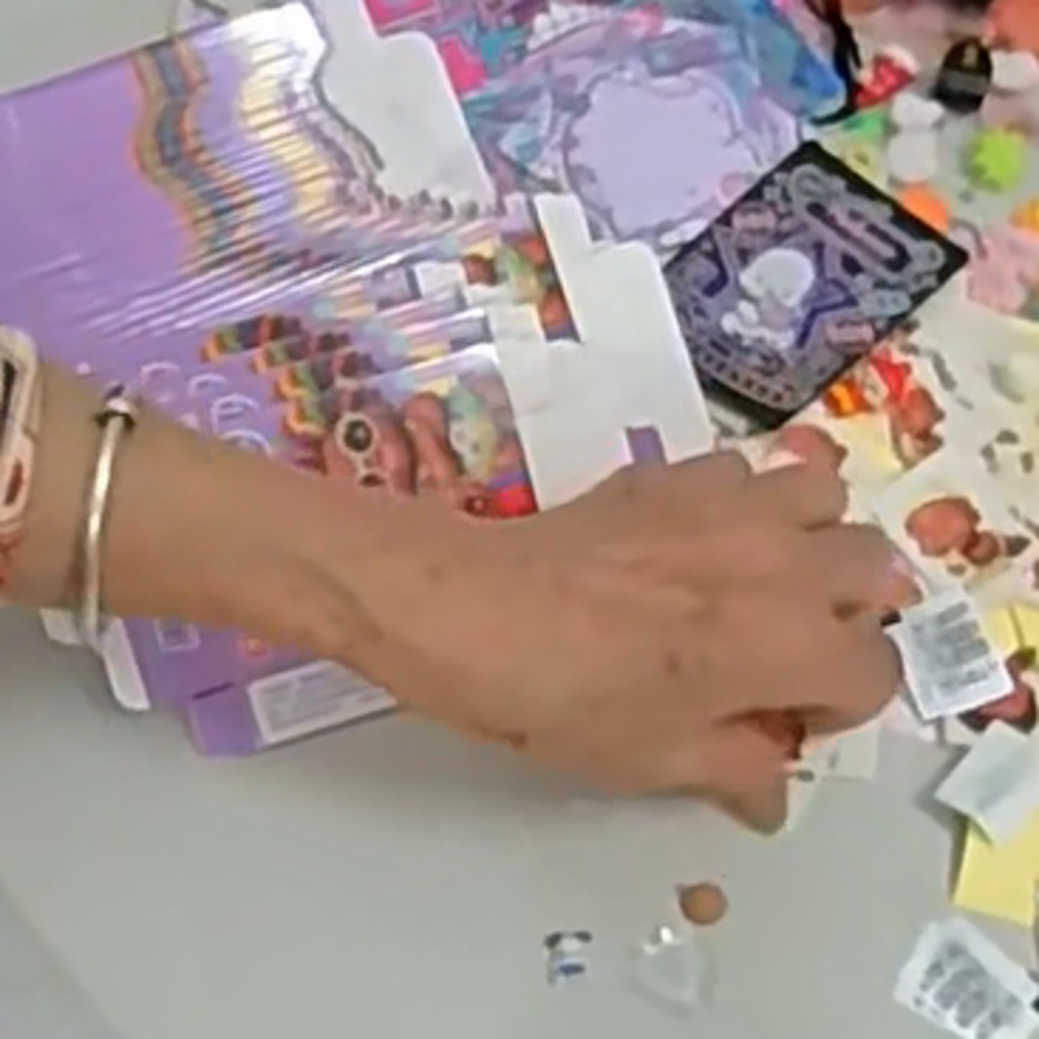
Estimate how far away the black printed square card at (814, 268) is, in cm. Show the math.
Opposite edges: (700, 386), (904, 206)
Real size ~ 7.8 cm
Apparent size = sqrt((904 - 700)**2 + (386 - 206)**2) = 272 px
Focal length ~ 1670 px
Distance = focal length * real size / apparent size = 1670 * 7.8 / 272 = 47.9 cm
